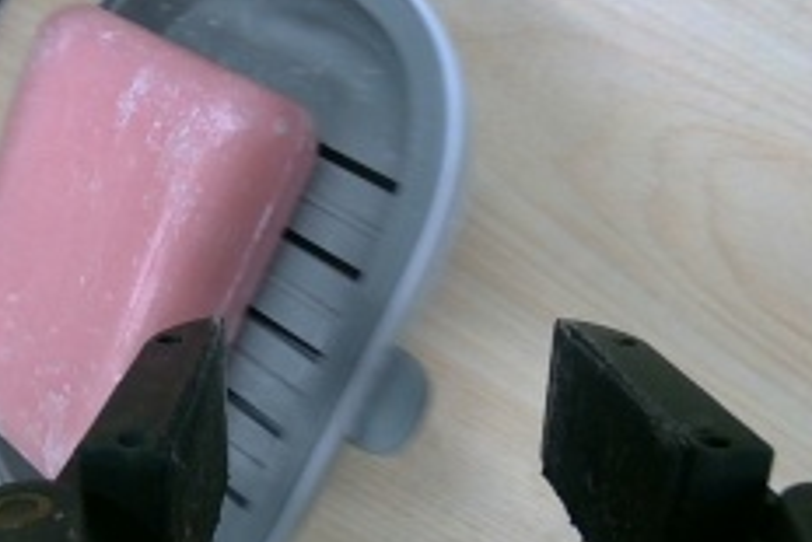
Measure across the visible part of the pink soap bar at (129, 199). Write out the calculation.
Real size ≈ 9.2 cm
Edge pixels: (14, 442), (197, 57)
Size in pixels = √((197 − 14)² + (442 − 57)²) = 426 px
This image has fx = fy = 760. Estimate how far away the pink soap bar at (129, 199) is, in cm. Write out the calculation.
Depth = focal length × real size / size in pixels = 760 × 9.2 / 426 = 16.4 cm
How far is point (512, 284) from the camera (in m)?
0.182
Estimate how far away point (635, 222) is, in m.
0.176
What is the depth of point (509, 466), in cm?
19.3
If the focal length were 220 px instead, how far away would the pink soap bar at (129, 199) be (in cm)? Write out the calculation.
Depth = focal length × real size / size in pixels = 220 × 9.2 / 426 = 4.8 cm
